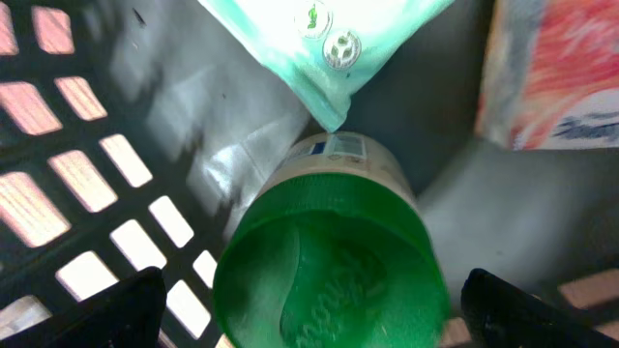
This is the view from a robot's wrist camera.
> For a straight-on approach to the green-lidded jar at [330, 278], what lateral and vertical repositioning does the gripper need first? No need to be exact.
0.01 m right and 0.01 m up
